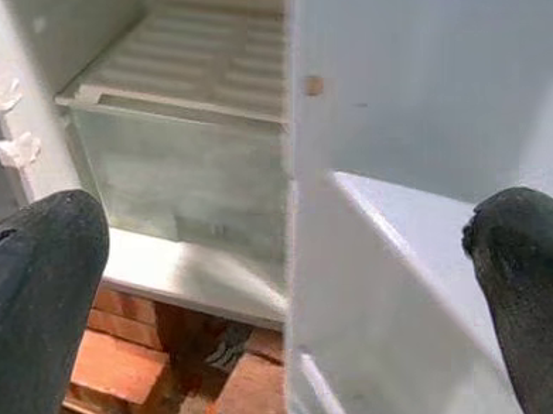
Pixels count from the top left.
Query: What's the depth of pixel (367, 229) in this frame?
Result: 36.1 centimeters.
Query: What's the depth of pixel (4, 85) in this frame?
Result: 59.2 centimeters.
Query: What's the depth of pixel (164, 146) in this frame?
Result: 68.6 centimeters.
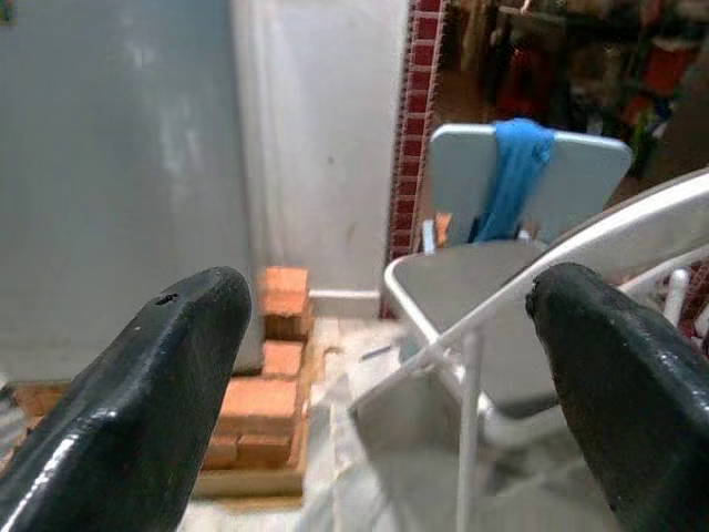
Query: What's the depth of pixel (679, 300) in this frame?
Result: 69.8 centimeters.
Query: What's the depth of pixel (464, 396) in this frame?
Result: 56.7 centimeters.
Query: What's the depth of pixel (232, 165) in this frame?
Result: 63.4 centimeters.
